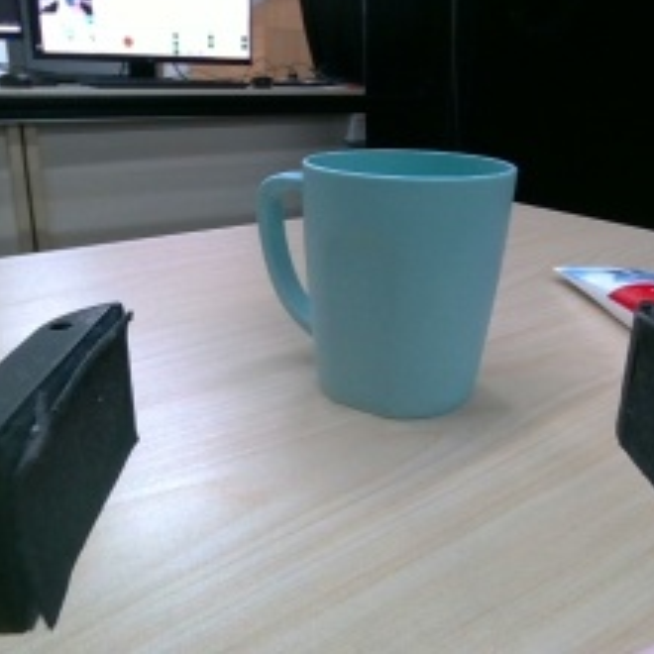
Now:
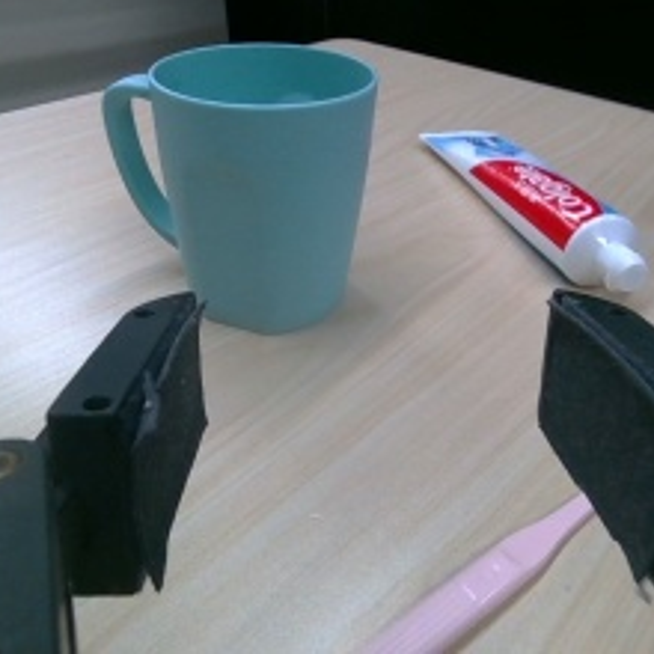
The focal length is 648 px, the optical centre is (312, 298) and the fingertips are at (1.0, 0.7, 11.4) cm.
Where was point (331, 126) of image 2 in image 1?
[470, 202]
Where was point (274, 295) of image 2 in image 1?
[400, 376]
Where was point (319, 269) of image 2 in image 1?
[449, 352]
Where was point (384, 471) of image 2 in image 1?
[515, 555]
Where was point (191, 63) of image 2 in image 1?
[340, 157]
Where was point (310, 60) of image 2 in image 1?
[450, 159]
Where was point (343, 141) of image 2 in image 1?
[481, 218]
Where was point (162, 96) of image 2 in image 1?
[311, 174]
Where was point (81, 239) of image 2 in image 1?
[220, 328]
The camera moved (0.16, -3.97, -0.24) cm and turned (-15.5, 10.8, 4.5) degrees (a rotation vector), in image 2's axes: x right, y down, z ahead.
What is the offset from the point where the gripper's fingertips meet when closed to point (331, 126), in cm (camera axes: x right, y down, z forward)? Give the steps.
In image 1: (470, 202)
Lens distortion: small
Without the rotation = (470, 202) rotated by (15.5, -10.8, -4.5) degrees = (336, 7)
Parallax in y = 7 - 126 = -119 px
Pixels from centre = 7 - 298 = -291 px
Depth = (focal length * move down - pixels from centre * move ahead) / parallax = (648 * (-3.97) - (-291) * (-0.24)) / (-119) = (-2572.56 - 69.84) / (-119) = -2642.4 / (-119) = 22.2 cm
Right of the camera = (x - centre x) * depth / focal length = (331 - 312) * 22.2 / 648 = 0.7 cm
Down from the camera = (y - centre y) * depth / focal length = (126 - 298) * 22.2 / 648 = -5.9 cm
From the fingertips = (right, down, depth) - fingertips = (0.7, -5.9, 22.2) - (1.0, 0.7, 11.4) = (-0.3, -6.6, 10.8) cm
Would the fingertips close on that exact spot? no
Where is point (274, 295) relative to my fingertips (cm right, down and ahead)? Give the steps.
In image 1: (400, 376)
Lens distortion: small
Without the rotation = (400, 376) rotated by (15.5, -10.8, -4.5) degrees = (276, 197)
Parallax in y = 197 - 295 = -98 px
Pixels from centre = 197 - 298 = -101 px
Depth = (focal length * move down - pixels from centre * move ahead) / parallax = (648 * (-3.97) - (-101) * (-0.24)) / (-98) = (-2572.56 - 24.24) / (-98) = -2596.8 / (-98) = 26.5 cm
Right of the camera = (x - centre x) * depth / focal length = (274 - 312) * 26.5 / 648 = -1.6 cm
Down from the camera = (y - centre y) * depth / focal length = (295 - 298) * 26.5 / 648 = -0.1 cm
From the fingertips = (right, down, depth) - fingertips = (-1.6, -0.1, 26.5) - (1.0, 0.7, 11.4) = (-2.6, -0.8, 15.1) cm
Would the fingertips close on that exact spot? no
